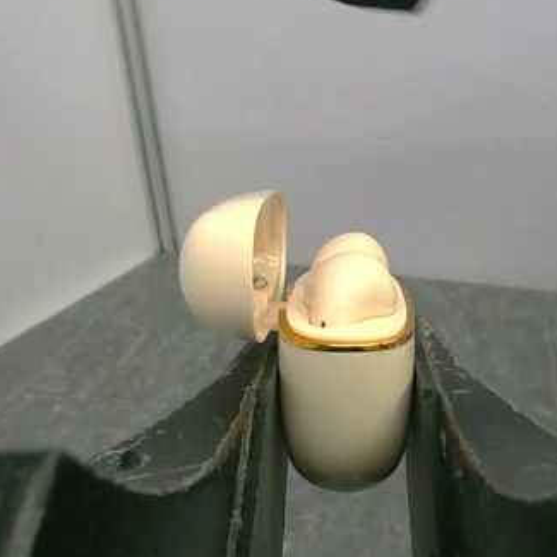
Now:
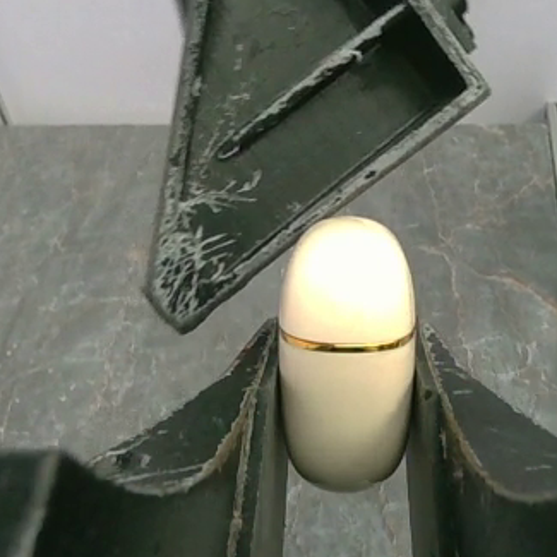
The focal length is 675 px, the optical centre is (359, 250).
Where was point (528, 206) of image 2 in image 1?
out of view
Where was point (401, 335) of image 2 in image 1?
moved
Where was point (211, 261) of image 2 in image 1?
moved
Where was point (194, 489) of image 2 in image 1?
on the gripper
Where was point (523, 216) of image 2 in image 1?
out of view
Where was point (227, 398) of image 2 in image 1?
on the gripper
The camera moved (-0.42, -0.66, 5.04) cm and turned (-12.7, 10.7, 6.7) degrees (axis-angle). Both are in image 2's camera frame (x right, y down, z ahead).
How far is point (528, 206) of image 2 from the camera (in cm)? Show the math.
In image 1: out of view, so can't triangulate
Depth ≈ 60.7 cm
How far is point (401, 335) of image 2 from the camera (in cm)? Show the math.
In image 1: it moved, so can't triangulate
Depth ≈ 11.3 cm
